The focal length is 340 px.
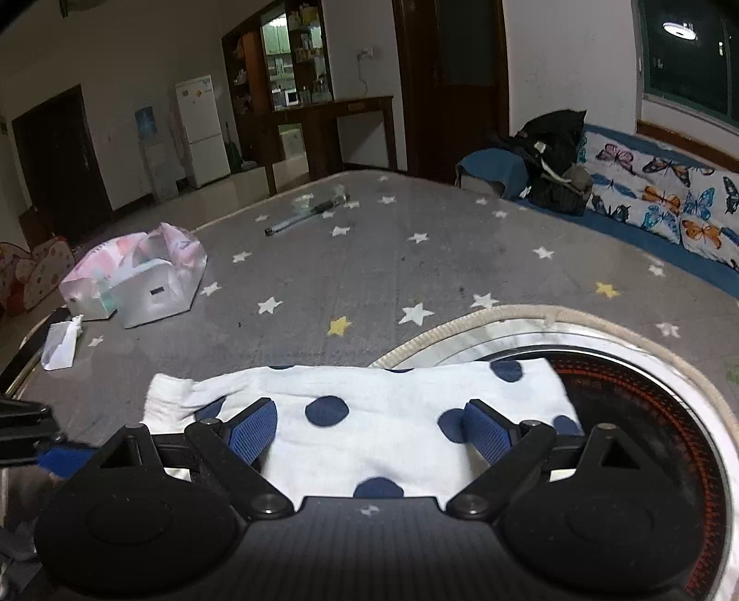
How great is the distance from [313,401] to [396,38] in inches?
106.85

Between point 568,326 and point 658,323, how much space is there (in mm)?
99

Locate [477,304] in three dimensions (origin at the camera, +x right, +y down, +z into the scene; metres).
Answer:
(0.087, -0.013, 0.271)

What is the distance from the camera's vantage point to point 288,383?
0.169 meters

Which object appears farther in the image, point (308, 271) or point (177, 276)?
point (308, 271)

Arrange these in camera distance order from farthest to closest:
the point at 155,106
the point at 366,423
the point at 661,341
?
1. the point at 155,106
2. the point at 661,341
3. the point at 366,423

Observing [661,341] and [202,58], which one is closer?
[661,341]

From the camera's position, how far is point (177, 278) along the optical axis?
28.7 cm

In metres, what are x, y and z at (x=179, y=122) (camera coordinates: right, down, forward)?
(-2.410, -2.503, 3.317)

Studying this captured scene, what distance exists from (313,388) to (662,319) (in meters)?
0.300

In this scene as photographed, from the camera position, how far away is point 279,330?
26.9 cm

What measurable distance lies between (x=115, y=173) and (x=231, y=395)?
4880 millimetres

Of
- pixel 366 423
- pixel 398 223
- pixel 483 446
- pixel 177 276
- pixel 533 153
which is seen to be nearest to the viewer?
pixel 483 446

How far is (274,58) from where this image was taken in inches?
136.87

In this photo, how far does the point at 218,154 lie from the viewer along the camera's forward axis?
380.6 centimetres

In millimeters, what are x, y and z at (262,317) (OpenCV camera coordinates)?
(-93, -3, 285)

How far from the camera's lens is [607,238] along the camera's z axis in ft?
1.150

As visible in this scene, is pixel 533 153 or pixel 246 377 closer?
pixel 246 377

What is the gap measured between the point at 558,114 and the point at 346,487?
1.923 m

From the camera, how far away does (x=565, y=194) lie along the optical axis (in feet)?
3.786

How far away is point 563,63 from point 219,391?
211.7cm

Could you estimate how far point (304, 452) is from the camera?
0.140 meters

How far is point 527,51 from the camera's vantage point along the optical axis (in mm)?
1343
